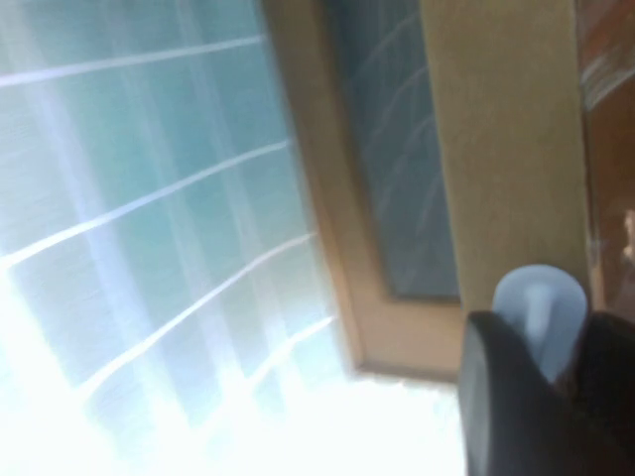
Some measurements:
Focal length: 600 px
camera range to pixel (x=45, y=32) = 19.3 centimetres
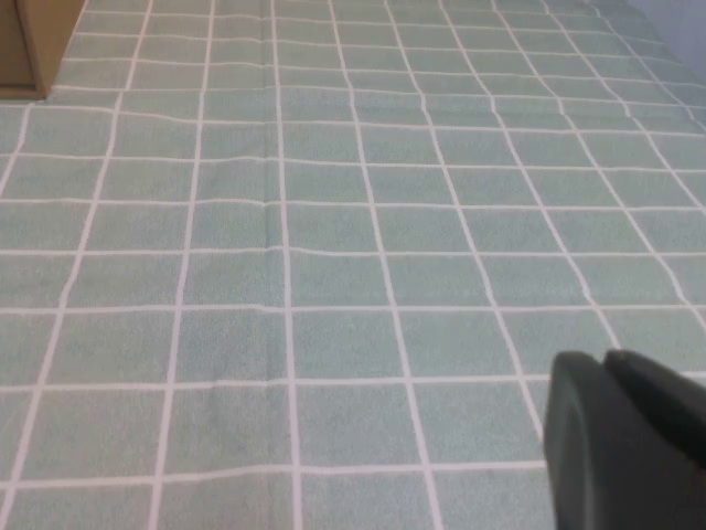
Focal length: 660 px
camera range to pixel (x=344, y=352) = 28.3 centimetres
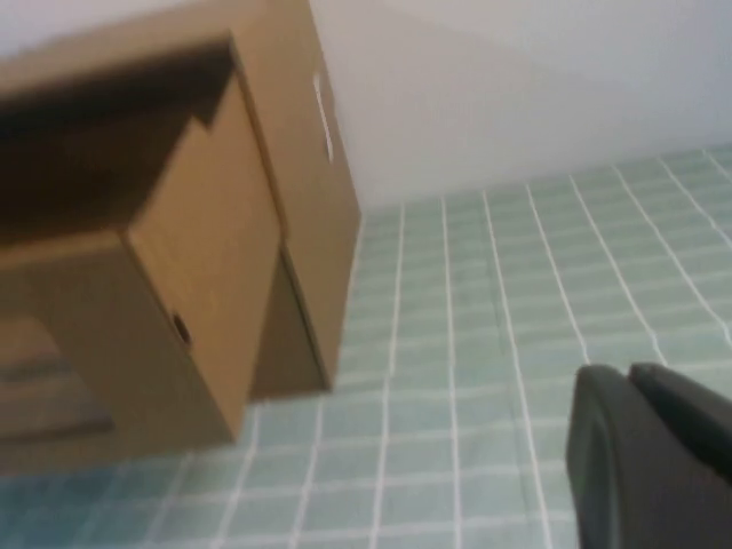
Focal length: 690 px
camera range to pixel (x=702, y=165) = 73.8 centimetres
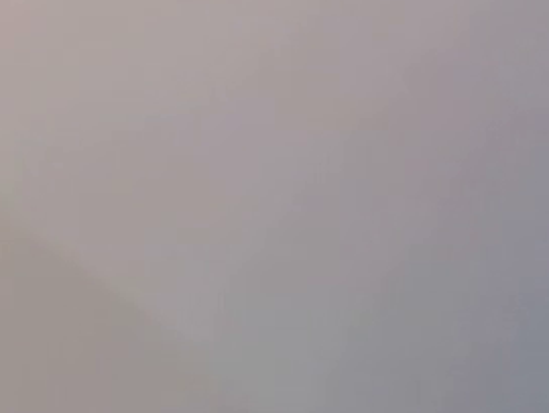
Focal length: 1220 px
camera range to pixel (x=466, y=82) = 79.2 centimetres
